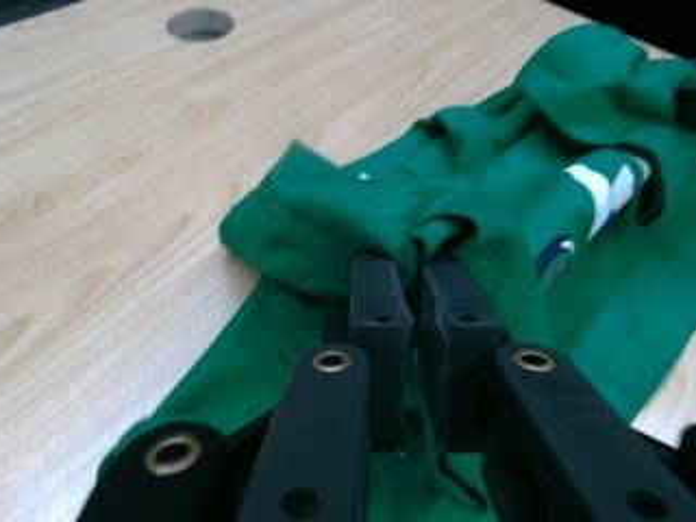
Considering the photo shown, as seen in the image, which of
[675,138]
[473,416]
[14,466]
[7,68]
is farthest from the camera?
[7,68]

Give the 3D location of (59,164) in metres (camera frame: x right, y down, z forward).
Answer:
(-0.159, -0.054, 0.263)

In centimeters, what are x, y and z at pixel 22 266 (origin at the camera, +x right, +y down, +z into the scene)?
(-15.2, 0.3, 22.2)

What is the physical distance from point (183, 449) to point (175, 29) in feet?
1.210

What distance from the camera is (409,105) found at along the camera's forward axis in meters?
0.311

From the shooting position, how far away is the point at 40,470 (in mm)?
172

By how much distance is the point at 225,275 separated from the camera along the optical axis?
0.225 meters

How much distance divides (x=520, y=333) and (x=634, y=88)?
0.146 m

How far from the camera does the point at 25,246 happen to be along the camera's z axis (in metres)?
0.228

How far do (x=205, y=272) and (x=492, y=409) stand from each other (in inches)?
7.07

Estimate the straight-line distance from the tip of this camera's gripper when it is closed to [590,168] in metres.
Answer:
0.121

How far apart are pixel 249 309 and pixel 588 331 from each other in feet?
0.508

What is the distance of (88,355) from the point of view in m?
0.198

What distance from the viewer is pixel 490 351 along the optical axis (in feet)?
0.243

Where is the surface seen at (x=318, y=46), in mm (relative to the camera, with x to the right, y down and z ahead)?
(-21, -158, 348)

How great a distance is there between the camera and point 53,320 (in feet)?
0.677

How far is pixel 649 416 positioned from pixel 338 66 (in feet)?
0.920

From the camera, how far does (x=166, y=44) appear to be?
33.8 centimetres

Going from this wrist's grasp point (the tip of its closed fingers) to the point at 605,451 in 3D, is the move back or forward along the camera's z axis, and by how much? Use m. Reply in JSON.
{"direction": "back", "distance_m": 0.062}

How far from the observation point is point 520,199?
19.3 centimetres

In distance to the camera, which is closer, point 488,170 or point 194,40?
point 488,170

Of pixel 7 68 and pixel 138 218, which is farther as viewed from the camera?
pixel 7 68

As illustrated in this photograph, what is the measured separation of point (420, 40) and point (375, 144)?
13.1 centimetres

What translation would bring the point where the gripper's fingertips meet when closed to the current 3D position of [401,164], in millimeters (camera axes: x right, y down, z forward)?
(17, -61, 145)

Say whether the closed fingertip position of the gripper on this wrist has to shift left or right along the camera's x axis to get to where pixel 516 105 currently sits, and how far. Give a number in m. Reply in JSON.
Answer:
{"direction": "right", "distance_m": 0.067}

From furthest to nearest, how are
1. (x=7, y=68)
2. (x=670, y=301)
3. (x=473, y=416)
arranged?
1. (x=7, y=68)
2. (x=670, y=301)
3. (x=473, y=416)
